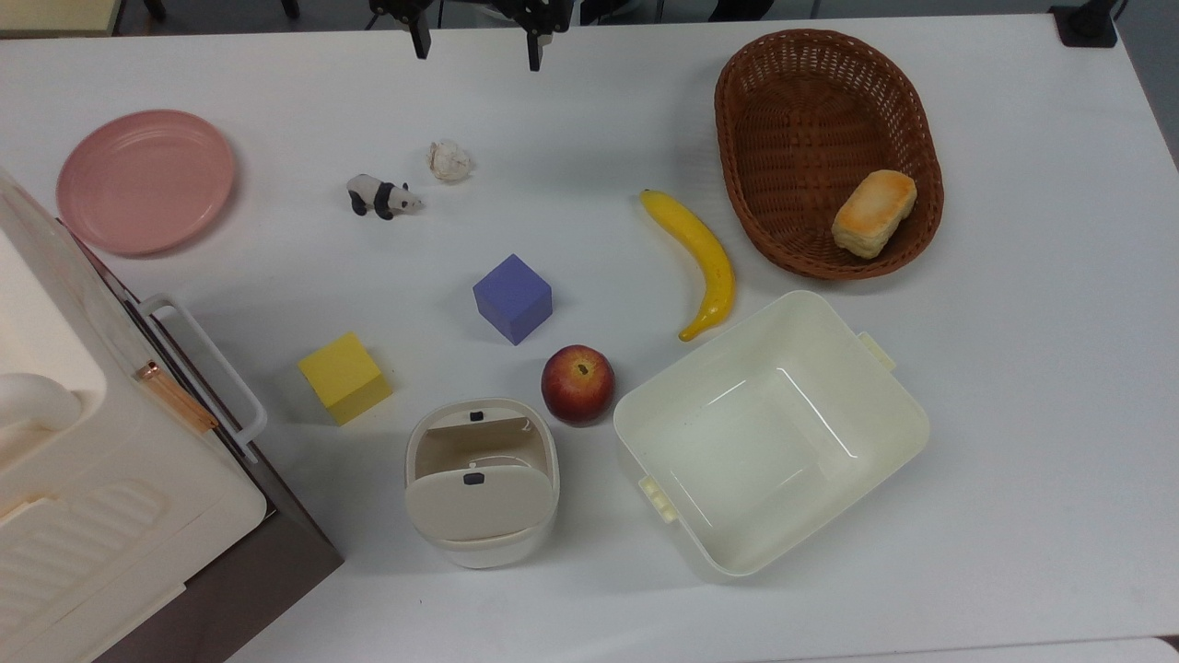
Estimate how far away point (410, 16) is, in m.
0.621
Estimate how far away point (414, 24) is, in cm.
63.2
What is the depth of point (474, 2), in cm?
60.2
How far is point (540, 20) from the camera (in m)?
0.614
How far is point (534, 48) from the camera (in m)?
0.635
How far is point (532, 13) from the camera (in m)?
0.622
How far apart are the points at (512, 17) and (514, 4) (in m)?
0.010
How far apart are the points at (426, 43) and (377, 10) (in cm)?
5.4
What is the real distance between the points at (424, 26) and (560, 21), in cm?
12.0
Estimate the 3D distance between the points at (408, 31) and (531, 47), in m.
0.099
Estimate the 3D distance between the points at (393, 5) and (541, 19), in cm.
11.3
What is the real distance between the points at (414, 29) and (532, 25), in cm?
9.6
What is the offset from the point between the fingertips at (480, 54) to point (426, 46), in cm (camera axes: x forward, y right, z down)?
-0.4, -4.3, -0.5
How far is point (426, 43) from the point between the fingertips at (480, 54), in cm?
4.4
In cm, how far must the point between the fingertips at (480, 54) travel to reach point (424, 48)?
4.5
